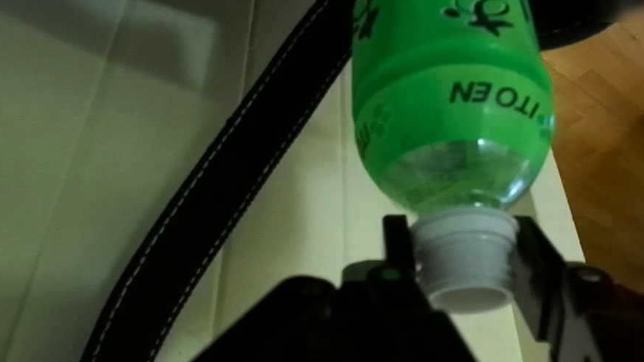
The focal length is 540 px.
ribbed white plastic cap in view: yep
bright green cylindrical plastic bottle (x, y): x=451, y=67
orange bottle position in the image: not visible
